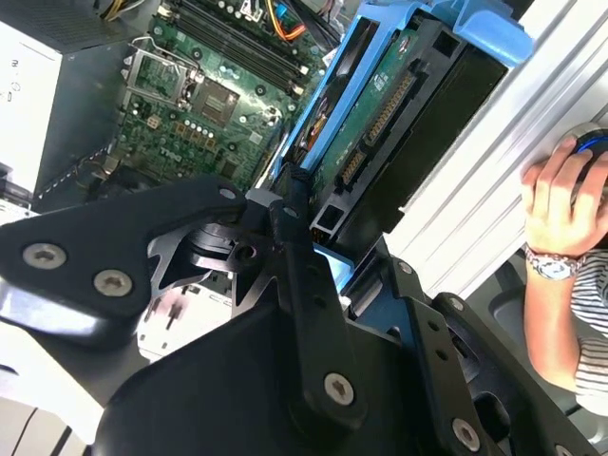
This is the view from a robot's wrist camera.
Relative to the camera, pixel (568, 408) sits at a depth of 214 cm.
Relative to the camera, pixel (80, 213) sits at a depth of 8 cm.
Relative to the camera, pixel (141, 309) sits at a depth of 7 cm.
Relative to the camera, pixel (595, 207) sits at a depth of 41 cm.
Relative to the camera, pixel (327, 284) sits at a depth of 9 cm.
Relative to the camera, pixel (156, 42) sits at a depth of 39 cm.
